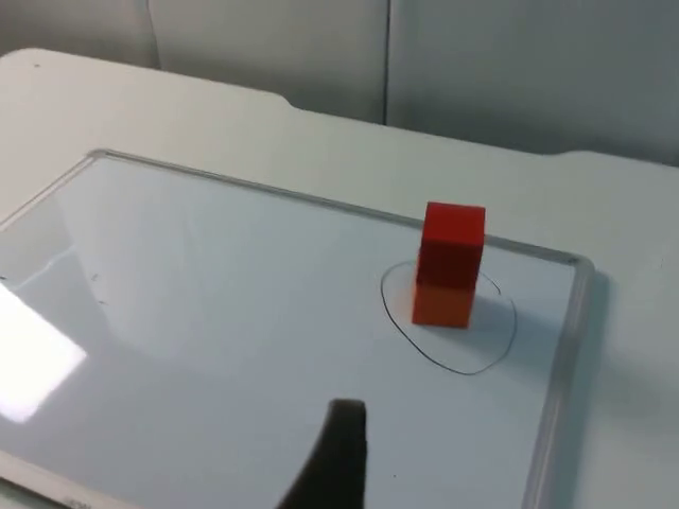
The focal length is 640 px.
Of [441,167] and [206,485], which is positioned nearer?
[206,485]

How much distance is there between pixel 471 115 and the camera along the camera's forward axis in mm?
852

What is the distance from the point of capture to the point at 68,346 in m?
0.555

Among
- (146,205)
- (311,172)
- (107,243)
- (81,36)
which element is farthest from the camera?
(81,36)

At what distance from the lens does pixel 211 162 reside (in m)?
0.782

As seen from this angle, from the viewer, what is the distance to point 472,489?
1.476 ft

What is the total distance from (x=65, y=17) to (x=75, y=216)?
542 millimetres

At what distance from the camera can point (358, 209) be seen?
2.278 feet

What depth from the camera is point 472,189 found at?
2.389 feet

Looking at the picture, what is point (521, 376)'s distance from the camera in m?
0.522

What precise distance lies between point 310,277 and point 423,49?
1.247ft

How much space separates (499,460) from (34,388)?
1.196 ft

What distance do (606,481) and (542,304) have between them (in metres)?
0.172

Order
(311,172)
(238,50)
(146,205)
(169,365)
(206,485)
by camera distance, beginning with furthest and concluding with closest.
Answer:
(238,50), (311,172), (146,205), (169,365), (206,485)

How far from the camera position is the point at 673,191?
0.717 meters

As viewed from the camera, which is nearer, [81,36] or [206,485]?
[206,485]

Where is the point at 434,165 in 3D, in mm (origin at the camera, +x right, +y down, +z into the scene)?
(114, -127, 767)

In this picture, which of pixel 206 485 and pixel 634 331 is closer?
pixel 206 485

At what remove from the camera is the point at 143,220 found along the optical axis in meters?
0.690

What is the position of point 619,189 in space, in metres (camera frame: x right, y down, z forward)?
(0.311, -0.093, 0.722)

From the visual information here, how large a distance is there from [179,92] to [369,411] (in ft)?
2.014

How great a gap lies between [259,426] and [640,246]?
417 millimetres

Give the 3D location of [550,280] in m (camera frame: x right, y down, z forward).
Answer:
(0.198, 0.007, 0.607)
